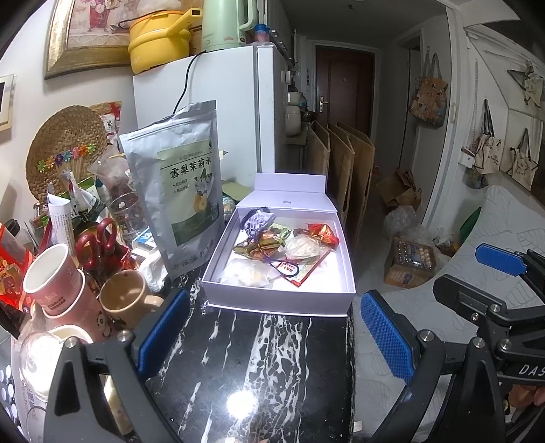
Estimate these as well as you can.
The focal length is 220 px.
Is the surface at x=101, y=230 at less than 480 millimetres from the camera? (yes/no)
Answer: Yes.
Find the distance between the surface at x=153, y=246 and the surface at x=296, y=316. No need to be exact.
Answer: 27 centimetres or so.
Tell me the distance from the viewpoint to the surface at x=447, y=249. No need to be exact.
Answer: The depth is 127 centimetres.
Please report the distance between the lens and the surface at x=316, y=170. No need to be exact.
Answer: 79 centimetres from the camera.
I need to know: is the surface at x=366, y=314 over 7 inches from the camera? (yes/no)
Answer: No.
